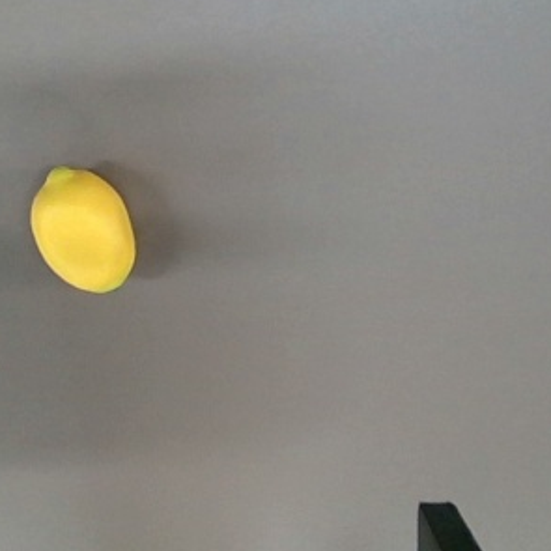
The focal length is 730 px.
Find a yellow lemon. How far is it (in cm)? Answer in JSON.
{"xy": [84, 238], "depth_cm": 47.8}
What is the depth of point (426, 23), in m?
0.48
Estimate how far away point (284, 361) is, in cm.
56.4
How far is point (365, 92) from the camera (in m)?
0.49
